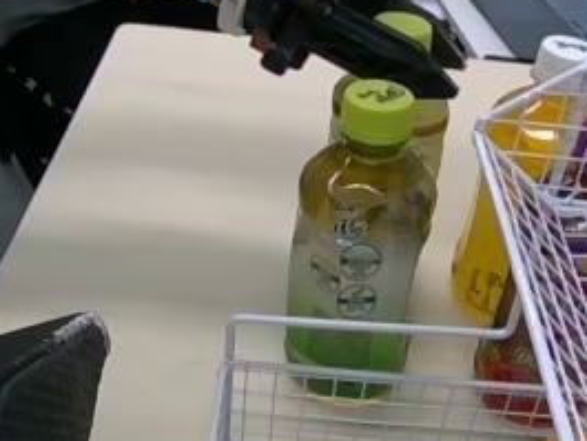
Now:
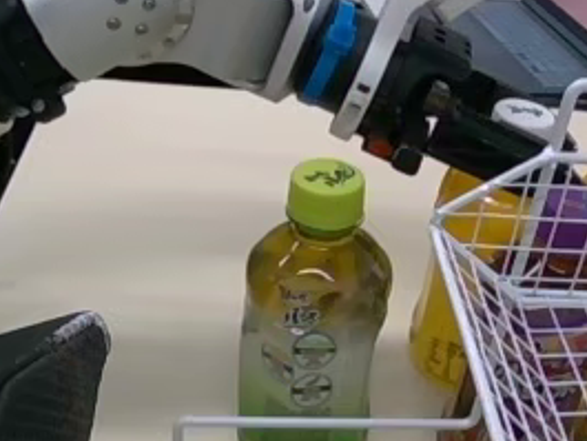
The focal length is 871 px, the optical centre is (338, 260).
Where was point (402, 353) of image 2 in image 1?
[443, 285]
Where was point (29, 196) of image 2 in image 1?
[92, 129]
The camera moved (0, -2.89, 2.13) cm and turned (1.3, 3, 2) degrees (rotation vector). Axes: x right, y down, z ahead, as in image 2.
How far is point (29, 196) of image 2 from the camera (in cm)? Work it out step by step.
In image 1: (92, 129)
Lens distortion: small
With the camera's turn undone = (92, 129) rotated by (-1.3, -3, -2) degrees = (39, 157)
Parallax in y = 157 - 196 = -39 px
Pixels from centre = 157 - 260 = -103 px
Depth = (focal length * move down - pixels from centre * move ahead) / parallax = (871 * (-2.89) - (-103) * 2.13) / (-39) = (-2517.19 - (-219.39)) / (-39) = -2297.8 / (-39) = 58.9 cm
